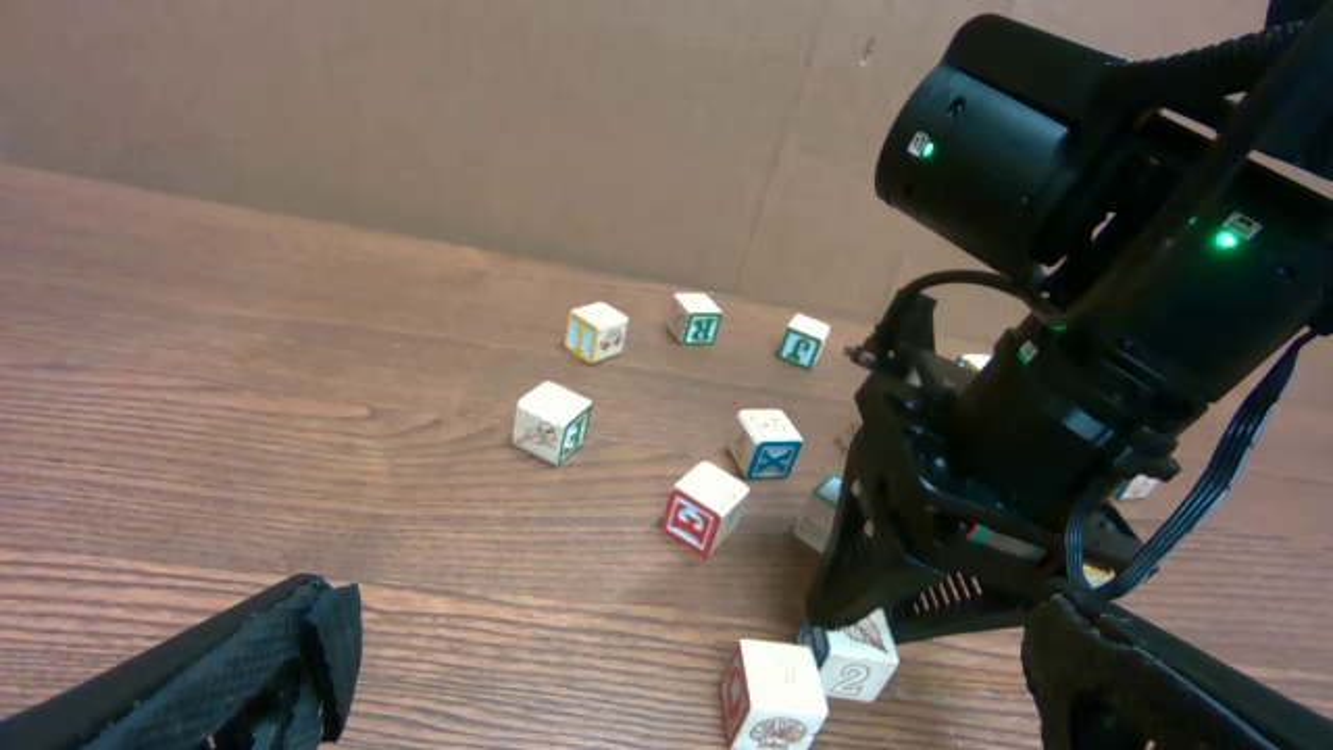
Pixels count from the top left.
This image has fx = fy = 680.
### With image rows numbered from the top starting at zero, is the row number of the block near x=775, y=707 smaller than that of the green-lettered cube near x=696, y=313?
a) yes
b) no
b) no

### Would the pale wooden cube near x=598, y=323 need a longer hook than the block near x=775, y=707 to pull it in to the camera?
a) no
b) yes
b) yes

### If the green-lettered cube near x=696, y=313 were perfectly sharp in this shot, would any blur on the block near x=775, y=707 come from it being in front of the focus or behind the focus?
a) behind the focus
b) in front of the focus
b) in front of the focus

